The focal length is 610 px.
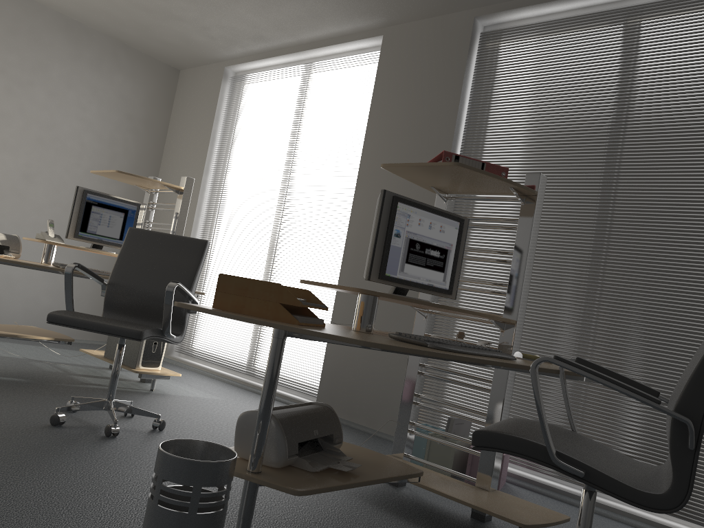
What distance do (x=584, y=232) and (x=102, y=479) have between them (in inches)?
109

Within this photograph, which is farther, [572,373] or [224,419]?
[224,419]

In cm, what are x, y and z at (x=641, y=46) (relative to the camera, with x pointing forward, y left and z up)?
(349, -166, 125)

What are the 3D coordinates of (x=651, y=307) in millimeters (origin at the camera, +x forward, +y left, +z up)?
(3221, -1582, -231)

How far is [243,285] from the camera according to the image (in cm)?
194

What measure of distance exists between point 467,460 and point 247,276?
2.91 meters

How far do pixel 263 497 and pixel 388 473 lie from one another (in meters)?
0.65

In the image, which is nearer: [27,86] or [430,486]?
[430,486]

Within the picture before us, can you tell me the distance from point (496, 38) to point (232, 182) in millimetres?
2899

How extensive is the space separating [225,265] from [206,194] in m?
0.83

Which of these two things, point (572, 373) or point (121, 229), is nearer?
point (572, 373)

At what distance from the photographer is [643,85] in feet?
11.3

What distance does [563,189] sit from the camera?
364cm

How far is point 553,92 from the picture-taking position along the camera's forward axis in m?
3.79

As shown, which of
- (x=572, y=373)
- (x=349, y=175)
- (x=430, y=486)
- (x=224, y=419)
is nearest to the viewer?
(x=572, y=373)

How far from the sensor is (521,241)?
275 cm

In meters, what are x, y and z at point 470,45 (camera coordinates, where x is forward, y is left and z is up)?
(4.19, -0.81, 1.50)

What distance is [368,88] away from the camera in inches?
191

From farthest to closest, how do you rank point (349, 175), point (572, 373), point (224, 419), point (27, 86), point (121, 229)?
point (27, 86) > point (349, 175) > point (121, 229) > point (224, 419) > point (572, 373)

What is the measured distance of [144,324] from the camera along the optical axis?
3.37 meters

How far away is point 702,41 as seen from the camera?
328 cm

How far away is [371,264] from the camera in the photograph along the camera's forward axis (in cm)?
245

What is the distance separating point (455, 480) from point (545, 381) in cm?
105
